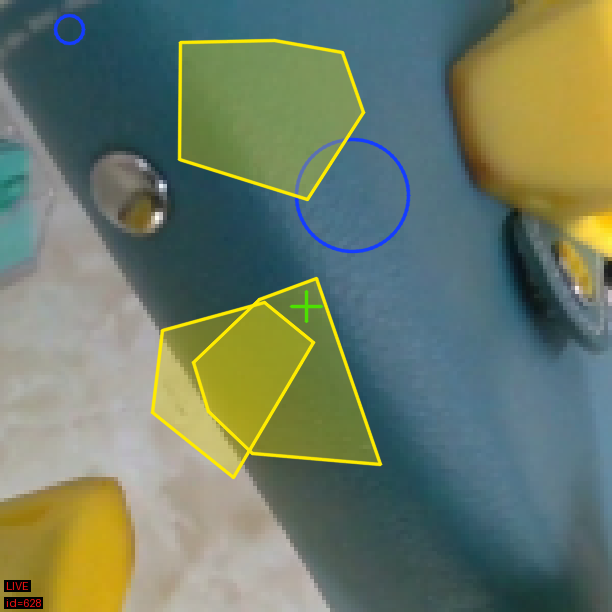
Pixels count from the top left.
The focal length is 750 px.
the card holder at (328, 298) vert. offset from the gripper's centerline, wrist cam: Up: 4 centimeters.
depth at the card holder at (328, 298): 6 centimeters.
